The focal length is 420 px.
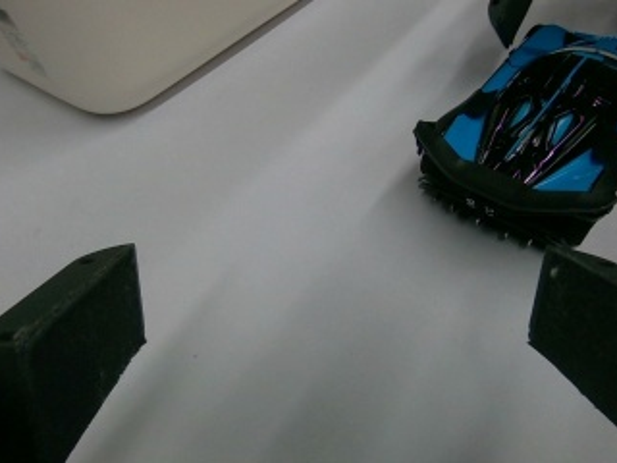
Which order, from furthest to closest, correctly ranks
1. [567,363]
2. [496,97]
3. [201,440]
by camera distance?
[496,97]
[201,440]
[567,363]

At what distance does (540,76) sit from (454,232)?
8.0 centimetres

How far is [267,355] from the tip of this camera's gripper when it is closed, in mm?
52

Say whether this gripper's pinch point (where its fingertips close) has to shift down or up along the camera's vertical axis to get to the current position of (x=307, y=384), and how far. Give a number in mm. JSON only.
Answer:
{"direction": "down", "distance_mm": 43}

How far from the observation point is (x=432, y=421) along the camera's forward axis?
0.417ft

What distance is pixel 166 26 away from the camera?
0.221 m

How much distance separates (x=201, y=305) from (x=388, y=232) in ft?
0.263

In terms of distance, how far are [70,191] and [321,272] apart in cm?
13.9

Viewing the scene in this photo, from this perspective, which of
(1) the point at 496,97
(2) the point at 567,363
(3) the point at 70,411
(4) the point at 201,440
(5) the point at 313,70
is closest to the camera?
(3) the point at 70,411

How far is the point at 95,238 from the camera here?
0.188m

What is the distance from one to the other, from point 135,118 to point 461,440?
0.227 meters

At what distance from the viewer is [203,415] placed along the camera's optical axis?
0.442ft

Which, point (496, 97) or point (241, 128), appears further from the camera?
point (241, 128)

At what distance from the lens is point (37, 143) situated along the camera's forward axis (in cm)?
23.7

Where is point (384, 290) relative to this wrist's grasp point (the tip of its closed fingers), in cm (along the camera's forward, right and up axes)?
(4.3, 2.1, -1.4)

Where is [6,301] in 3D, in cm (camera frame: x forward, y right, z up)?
(17.1, -12.6, -3.0)

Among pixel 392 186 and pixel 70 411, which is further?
pixel 392 186

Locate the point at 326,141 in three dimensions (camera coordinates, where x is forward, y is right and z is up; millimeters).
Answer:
(212, 9, 45)

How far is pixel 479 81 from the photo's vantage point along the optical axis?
229 millimetres

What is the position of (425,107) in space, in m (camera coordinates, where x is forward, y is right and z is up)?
(0.221, 0.061, 0.065)

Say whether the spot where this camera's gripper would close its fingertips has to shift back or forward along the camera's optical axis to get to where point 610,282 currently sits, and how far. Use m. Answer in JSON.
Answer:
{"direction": "back", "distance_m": 0.037}

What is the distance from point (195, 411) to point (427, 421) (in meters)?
0.073

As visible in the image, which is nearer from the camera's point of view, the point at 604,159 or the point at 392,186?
the point at 604,159

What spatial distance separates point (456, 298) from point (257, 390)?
0.077 m

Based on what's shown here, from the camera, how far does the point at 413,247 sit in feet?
0.548

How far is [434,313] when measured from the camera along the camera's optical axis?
14.9 cm

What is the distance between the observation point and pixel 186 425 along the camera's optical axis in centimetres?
13.3
